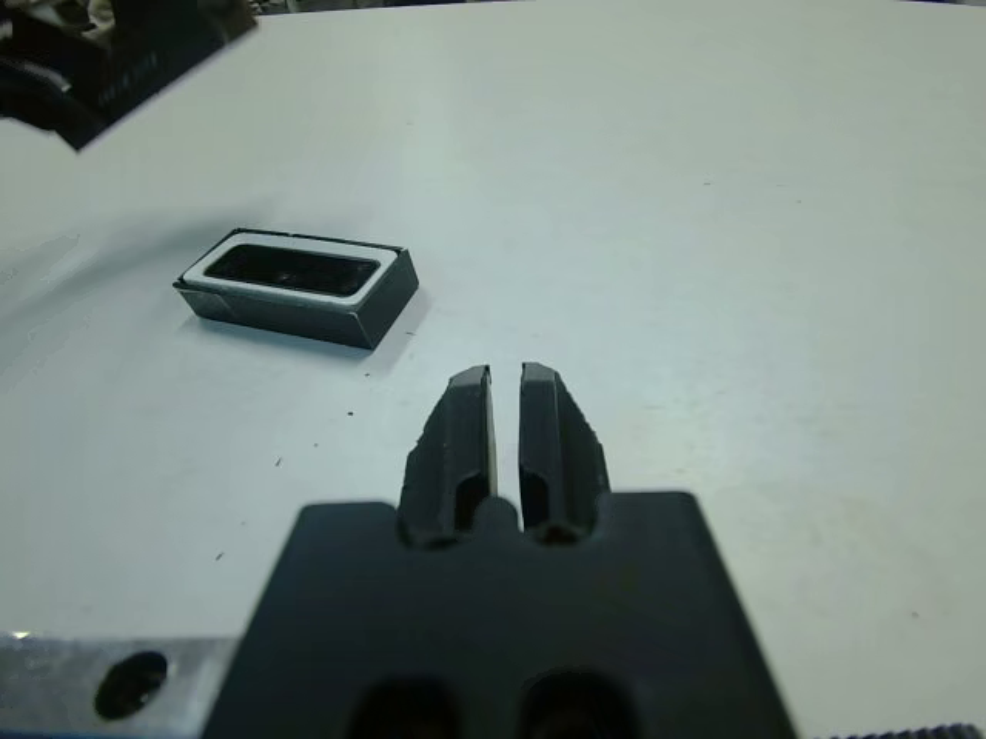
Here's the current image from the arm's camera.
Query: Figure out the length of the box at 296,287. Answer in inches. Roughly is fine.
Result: 4 in
